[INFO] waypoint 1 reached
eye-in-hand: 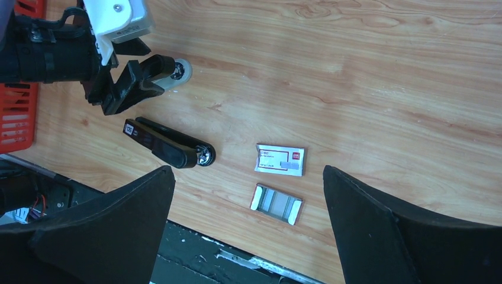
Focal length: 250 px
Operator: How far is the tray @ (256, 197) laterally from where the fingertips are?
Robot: right by 17 mm
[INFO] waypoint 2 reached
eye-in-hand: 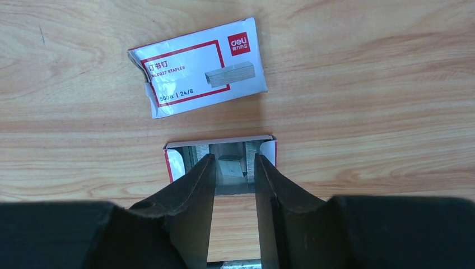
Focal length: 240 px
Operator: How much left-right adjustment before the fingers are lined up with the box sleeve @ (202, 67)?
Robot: left by 11 mm
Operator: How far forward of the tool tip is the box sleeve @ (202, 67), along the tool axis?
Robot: about 26 mm
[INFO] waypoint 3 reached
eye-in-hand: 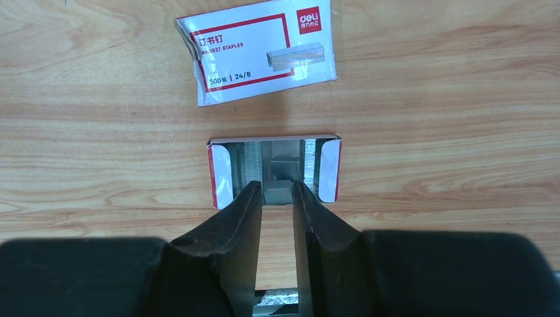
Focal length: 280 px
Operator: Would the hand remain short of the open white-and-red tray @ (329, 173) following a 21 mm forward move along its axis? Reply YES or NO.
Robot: NO
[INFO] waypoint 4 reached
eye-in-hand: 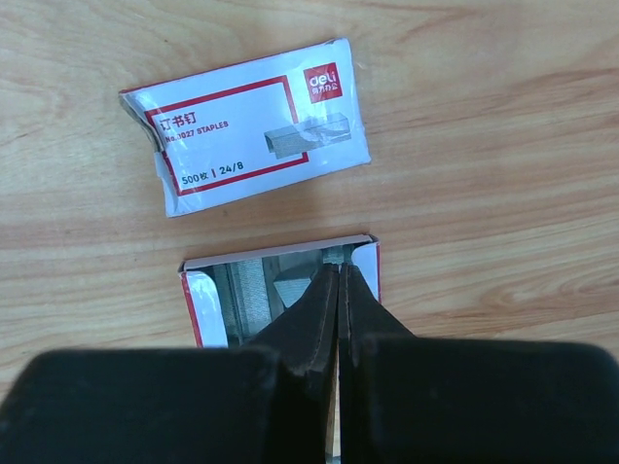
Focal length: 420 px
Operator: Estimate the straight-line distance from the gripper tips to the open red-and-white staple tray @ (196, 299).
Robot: about 45 mm
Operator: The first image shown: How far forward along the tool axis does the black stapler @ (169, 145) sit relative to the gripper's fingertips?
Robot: about 133 mm
